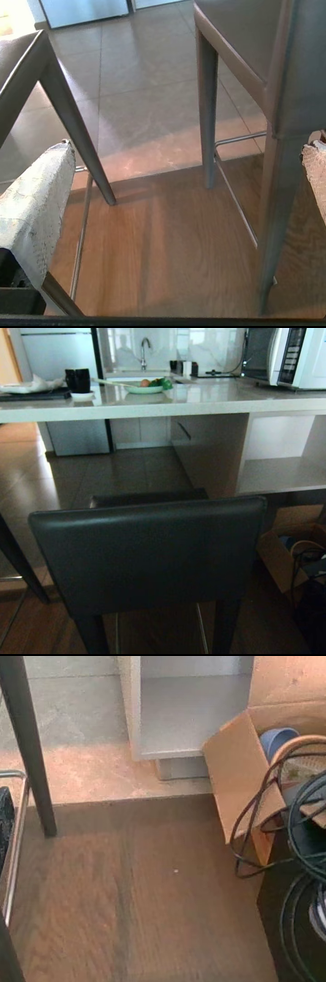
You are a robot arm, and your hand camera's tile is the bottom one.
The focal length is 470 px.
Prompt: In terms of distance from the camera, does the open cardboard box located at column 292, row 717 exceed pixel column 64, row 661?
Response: No.

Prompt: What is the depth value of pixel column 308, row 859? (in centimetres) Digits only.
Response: 59.3

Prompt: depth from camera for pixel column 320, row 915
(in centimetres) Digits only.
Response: 56.7

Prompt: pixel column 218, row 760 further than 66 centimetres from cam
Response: Yes.

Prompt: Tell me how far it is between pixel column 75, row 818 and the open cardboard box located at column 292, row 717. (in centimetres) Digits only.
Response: 51.7

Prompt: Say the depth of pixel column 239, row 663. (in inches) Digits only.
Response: 49.1

